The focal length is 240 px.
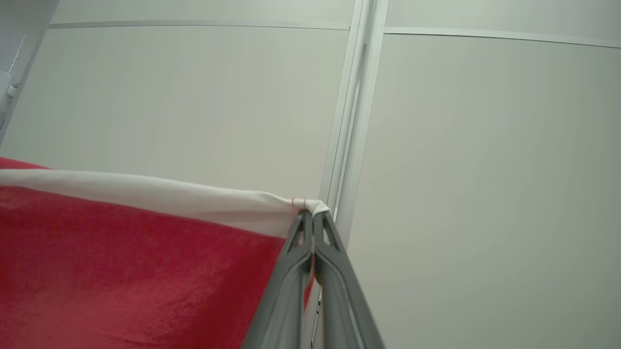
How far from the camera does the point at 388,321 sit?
41.8 centimetres

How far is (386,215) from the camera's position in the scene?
0.446 meters

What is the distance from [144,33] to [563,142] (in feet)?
3.173

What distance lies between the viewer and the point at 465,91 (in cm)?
45.2

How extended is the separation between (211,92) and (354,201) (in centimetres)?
40.8

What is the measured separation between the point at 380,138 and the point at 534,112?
0.281 m

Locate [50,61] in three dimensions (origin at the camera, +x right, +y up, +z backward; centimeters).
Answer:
(-76.3, 38.7, -65.5)

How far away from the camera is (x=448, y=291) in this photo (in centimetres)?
40.5

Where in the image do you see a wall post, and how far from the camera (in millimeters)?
(354, 96), 491 millimeters

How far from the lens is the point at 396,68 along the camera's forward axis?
48.7cm

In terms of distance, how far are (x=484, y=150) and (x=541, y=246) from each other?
186mm

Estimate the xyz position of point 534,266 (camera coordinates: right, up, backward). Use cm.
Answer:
(37.3, -12.3, -38.3)

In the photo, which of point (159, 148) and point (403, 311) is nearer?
point (403, 311)

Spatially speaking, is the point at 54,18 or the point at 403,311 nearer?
the point at 403,311

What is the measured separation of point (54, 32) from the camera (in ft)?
2.223

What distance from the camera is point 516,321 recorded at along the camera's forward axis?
37.8cm

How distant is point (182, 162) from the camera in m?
0.532

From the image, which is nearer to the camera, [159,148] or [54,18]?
[159,148]
